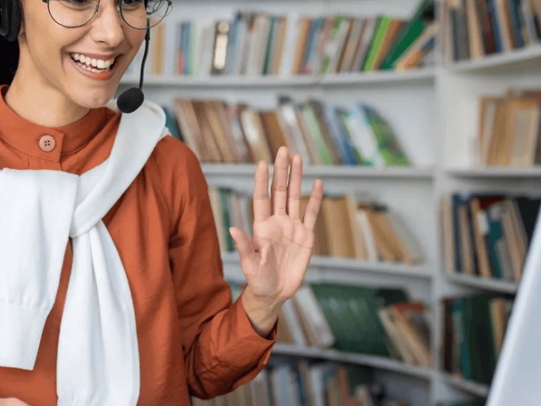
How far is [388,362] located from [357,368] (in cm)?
19

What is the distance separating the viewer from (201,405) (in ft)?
11.3

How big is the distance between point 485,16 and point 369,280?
117cm

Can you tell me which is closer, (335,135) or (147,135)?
(147,135)

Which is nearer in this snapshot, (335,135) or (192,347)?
(192,347)

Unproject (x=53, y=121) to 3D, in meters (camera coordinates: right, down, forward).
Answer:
(-0.33, -0.12, 1.37)

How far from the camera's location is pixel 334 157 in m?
3.67

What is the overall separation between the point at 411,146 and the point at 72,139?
2.53 m

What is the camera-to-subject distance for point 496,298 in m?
3.13

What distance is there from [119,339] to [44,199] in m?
0.22

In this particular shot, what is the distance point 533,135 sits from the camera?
3.05 metres

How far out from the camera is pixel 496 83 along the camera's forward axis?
3429mm

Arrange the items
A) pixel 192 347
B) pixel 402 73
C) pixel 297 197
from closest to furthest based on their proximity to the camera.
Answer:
pixel 297 197 < pixel 192 347 < pixel 402 73

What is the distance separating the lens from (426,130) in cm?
371

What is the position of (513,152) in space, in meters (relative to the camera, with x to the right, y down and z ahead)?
(0.80, -0.17, 3.14)

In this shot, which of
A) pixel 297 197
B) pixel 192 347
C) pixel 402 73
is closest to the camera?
pixel 297 197

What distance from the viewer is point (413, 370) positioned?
343cm

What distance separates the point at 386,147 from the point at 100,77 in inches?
95.9

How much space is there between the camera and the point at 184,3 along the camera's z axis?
3928 millimetres

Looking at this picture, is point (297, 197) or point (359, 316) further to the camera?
point (359, 316)

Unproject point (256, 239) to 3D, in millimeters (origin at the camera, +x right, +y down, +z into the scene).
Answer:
(-19, 47, 1182)

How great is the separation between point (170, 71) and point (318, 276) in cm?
106

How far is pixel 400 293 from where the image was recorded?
358cm
